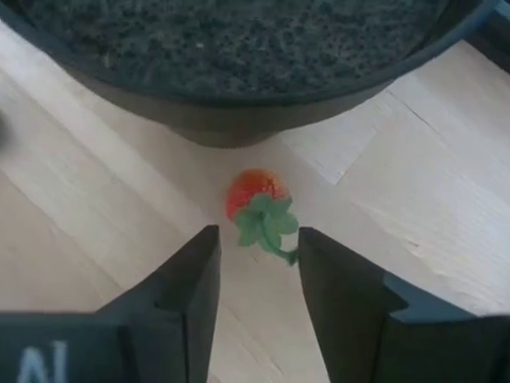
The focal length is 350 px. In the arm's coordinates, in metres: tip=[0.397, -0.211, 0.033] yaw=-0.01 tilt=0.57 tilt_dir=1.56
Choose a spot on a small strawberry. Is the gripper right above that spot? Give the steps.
Small strawberry: at (257, 200)
Going straight down, the gripper lands at: (255, 255)
Offset right in the picture ≈ 0.000 m
Offset up in the picture ≈ 0.020 m
Picture right, in the arm's axes = (cos(yaw), sin(yaw)) = (cos(-0.01), sin(-0.01)) = (1.000, -0.010)
Picture up, in the arm's axes = (-sin(yaw), cos(yaw)) = (0.010, 1.000)
Move = offset right * picture right + offset up * picture up = 0.000 * (1.000, -0.010) + 0.020 * (0.010, 1.000) = (0.000, 0.020) m
Goal = tip + move = (0.397, -0.211) + (0.000, 0.020) = (0.397, -0.191) m
Distance to move = sqrt(0.000^2 + 0.020^2) = 0.02000 m
Lined up (within 0.02 m)? 0.02000 >= 0.02, so no
